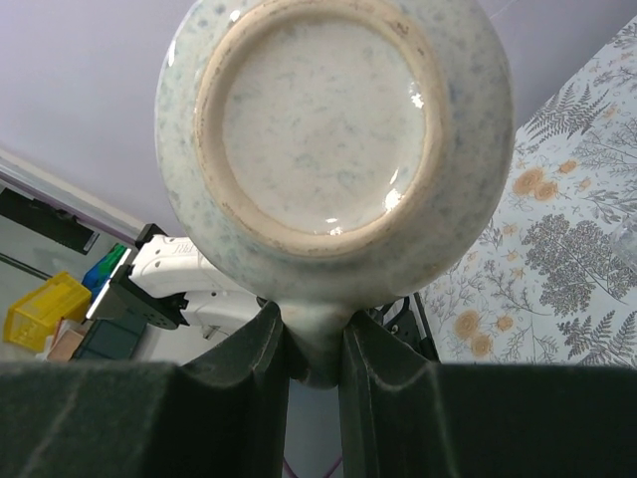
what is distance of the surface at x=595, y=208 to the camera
43.4 centimetres
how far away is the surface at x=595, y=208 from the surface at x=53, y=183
85.2 centimetres
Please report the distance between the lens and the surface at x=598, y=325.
36.9 centimetres
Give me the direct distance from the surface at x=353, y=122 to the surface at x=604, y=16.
71.8 centimetres
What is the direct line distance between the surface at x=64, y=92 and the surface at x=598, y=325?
81.5 centimetres
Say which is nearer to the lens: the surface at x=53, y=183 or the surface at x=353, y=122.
the surface at x=353, y=122
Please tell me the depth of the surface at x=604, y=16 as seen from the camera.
57.8 centimetres
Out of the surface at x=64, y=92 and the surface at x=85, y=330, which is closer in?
the surface at x=64, y=92
